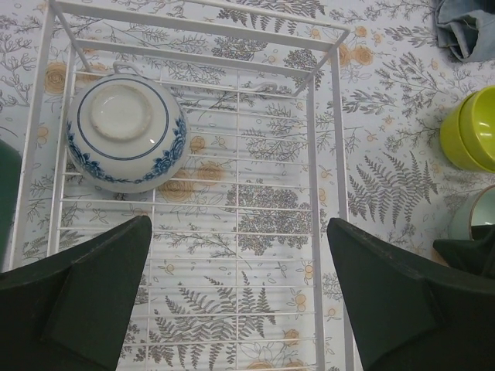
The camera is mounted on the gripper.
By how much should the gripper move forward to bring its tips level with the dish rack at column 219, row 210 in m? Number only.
0.125
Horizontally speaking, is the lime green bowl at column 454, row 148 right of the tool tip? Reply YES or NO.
YES
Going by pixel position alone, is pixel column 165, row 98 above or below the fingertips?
above
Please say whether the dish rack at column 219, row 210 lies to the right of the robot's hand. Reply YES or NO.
NO
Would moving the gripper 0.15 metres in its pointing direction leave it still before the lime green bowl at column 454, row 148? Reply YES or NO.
YES
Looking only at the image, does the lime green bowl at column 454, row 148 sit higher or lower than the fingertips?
higher
